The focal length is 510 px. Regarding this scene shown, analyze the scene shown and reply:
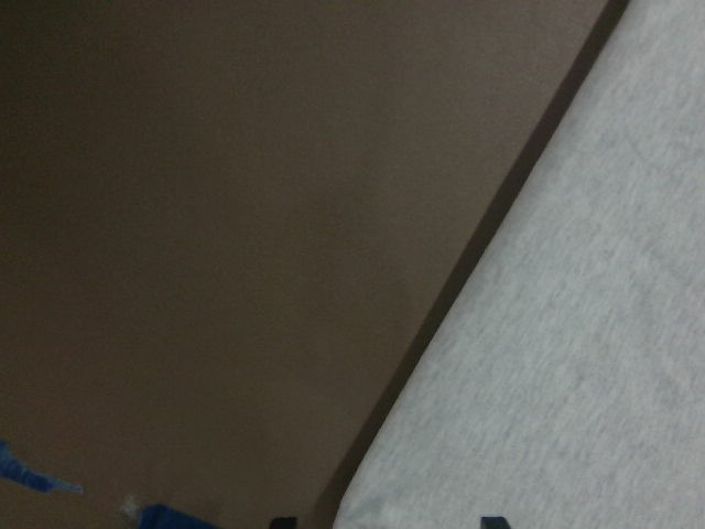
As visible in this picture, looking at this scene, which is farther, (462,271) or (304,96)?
(462,271)

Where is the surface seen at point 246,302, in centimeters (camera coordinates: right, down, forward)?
(-3.4, 1.1, 16.3)

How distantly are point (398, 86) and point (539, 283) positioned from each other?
0.09 m

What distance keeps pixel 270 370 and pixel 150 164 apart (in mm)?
74

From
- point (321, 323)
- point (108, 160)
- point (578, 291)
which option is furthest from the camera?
point (578, 291)

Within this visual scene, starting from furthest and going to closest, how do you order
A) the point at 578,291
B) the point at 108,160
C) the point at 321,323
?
the point at 578,291 > the point at 321,323 > the point at 108,160

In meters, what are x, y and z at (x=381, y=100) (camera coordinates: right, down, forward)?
(0.009, -0.054, 0.166)

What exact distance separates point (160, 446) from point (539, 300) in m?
0.14

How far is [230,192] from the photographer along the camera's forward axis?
15.8 centimetres

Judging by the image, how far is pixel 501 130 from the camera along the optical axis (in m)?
0.18

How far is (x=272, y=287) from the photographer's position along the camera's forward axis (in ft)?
0.54

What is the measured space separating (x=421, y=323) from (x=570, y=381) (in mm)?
65

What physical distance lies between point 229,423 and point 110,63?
11.4cm

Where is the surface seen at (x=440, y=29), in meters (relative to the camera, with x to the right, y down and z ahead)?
(0.028, -0.078, 0.168)

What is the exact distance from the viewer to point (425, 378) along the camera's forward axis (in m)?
0.18

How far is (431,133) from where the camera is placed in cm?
17.1

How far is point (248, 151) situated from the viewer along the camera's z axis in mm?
157

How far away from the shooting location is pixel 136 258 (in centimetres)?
15.3

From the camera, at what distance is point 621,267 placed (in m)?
0.19

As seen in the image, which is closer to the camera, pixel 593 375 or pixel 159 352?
pixel 159 352

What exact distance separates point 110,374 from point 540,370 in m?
0.15

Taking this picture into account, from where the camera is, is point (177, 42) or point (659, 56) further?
point (659, 56)

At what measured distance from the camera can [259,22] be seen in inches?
6.05
